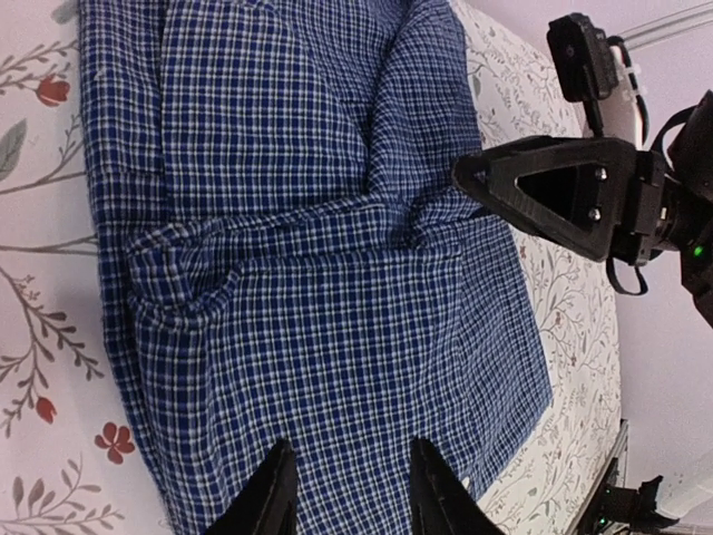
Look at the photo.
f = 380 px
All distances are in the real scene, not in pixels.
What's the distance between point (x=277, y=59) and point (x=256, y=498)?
~17.0cm.
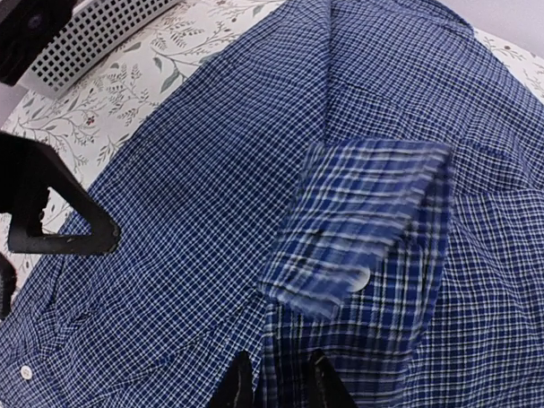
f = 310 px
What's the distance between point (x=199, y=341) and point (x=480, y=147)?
~26.7cm.
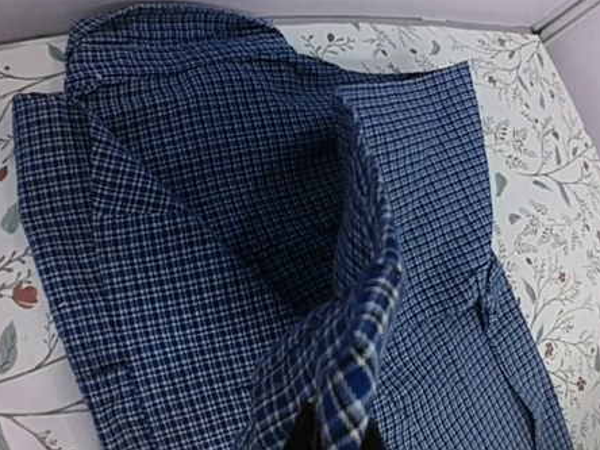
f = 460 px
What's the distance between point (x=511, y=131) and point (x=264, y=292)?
~36.9cm.
